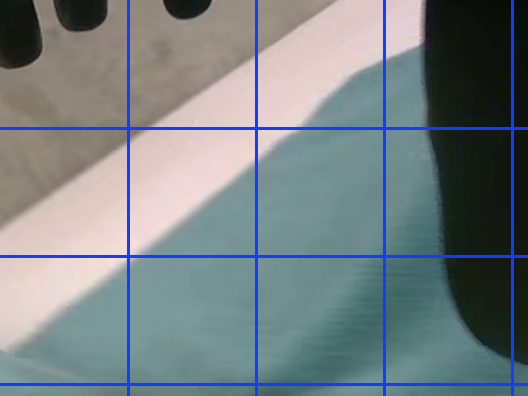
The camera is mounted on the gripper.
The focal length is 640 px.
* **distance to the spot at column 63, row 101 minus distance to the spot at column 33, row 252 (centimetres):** 10.1
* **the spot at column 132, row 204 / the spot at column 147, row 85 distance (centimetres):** 20.5
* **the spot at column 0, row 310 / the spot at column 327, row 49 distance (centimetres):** 49.7
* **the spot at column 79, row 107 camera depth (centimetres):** 73.6
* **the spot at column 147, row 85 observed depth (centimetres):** 78.5
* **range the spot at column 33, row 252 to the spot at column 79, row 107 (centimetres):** 19.8
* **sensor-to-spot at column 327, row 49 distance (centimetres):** 81.4
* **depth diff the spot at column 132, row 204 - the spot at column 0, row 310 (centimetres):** 9.1
